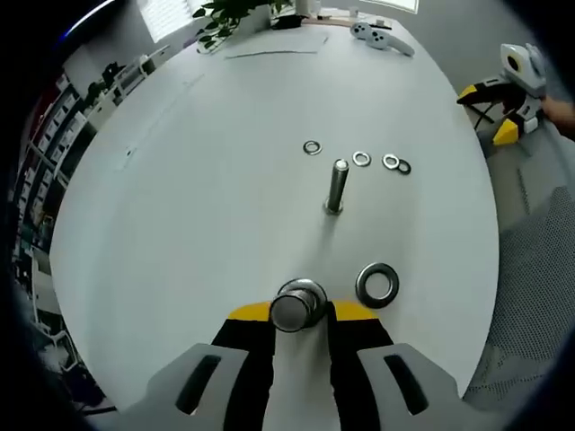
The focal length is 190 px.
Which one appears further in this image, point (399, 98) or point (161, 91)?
point (161, 91)

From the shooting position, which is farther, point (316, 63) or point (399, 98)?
point (316, 63)

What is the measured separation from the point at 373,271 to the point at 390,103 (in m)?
0.230

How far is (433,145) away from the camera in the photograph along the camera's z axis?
0.180 meters

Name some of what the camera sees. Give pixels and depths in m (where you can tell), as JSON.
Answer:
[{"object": "upright threaded stud", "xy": [337, 186], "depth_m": 0.122}, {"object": "grey mesh chair", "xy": [539, 296]}, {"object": "white table", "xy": [198, 225], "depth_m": 0.168}, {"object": "large washer", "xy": [376, 284], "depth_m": 0.137}, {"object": "white game controller", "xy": [382, 36]}, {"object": "short metal stud", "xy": [296, 305], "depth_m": 0.076}]

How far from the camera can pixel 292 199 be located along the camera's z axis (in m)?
0.169

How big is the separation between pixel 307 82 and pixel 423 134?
18.8 cm

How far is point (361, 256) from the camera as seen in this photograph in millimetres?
146

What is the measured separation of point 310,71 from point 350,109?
0.435ft

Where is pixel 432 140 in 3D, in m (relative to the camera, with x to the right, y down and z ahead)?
(0.172, -0.101, 0.184)

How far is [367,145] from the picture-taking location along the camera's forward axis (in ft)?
0.607

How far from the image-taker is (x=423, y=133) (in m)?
0.189

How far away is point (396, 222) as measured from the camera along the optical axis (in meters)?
0.153

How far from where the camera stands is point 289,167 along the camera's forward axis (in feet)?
0.596

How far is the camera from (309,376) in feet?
0.373

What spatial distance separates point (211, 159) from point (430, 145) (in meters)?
0.266

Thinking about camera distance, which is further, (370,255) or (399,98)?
(399,98)

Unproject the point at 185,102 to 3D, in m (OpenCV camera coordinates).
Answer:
(-0.216, -0.222, 0.265)
